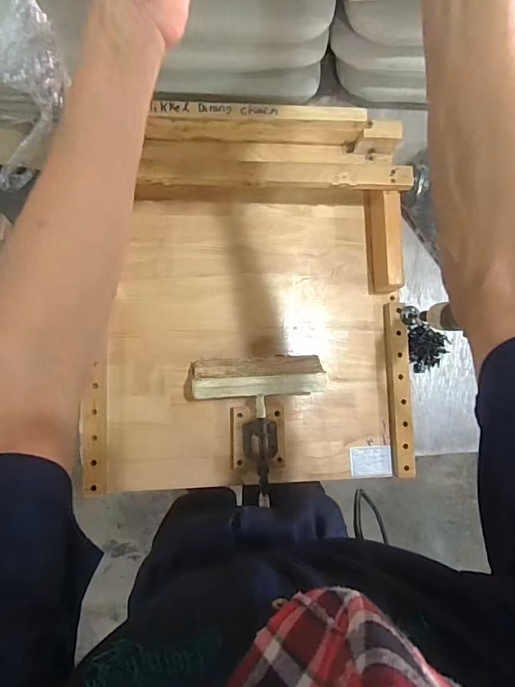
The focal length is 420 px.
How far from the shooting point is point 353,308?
0.747 m

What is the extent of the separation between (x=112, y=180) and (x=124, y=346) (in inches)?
17.43

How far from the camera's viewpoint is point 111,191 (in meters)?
0.282

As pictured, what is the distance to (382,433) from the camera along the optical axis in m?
0.728

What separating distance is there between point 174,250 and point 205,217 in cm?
8.0

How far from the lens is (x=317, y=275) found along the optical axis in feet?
2.441

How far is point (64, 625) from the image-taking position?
247mm

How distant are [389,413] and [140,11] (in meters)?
0.645

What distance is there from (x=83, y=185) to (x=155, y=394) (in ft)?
1.546

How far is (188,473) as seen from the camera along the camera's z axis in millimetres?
680

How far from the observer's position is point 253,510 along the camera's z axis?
57.6cm

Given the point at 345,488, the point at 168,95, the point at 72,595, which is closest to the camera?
the point at 72,595

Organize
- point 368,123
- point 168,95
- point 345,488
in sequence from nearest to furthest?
point 168,95 < point 368,123 < point 345,488

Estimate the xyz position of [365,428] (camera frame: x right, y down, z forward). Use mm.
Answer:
(187, 147, 727)

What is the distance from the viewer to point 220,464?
0.690 metres

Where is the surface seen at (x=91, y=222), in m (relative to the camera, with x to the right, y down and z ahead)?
(-0.108, -0.079, 0.274)

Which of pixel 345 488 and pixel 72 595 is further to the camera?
pixel 345 488

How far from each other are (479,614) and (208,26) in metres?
0.725

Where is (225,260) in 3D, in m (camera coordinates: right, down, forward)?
(-0.055, -0.142, 0.720)

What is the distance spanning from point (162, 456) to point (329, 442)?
0.921 ft

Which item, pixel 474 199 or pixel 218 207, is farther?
pixel 218 207

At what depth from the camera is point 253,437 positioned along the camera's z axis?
0.672m

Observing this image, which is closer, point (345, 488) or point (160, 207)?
point (160, 207)
